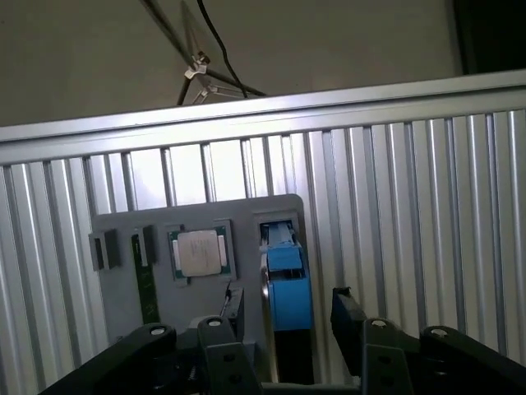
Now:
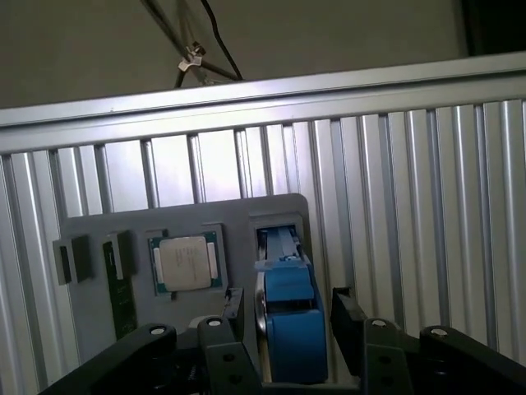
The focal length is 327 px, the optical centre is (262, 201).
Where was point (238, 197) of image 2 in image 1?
[244, 196]
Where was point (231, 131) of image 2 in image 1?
[238, 141]
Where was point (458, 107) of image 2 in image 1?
[431, 120]
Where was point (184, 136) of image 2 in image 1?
[198, 145]
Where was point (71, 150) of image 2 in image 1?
[102, 157]
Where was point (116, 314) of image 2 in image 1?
[141, 295]
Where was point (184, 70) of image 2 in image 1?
[190, 77]
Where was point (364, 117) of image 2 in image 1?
[351, 129]
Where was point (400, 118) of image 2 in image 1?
[382, 130]
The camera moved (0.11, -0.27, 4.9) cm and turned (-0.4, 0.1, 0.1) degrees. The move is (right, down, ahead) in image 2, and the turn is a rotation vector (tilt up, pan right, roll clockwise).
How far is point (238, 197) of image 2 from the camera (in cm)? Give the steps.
Match in image 1: (244, 196)
Lens distortion: small
Corrected for the turn = (244, 196) rotated by (0.4, -0.1, -0.1) degrees = (243, 194)
Parallax in x = 243 − 238 = 5 px, too small to triangulate
Depth ≈ 27.9 cm
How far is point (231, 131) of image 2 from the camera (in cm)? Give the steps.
Match in image 1: (238, 141)
Lens distortion: small
Corrected for the turn = (238, 141) rotated by (0.4, -0.1, -0.1) degrees = (237, 139)
Parallax in y = 139 − 131 = 8 px, too small to triangulate
Depth ≈ 28.2 cm
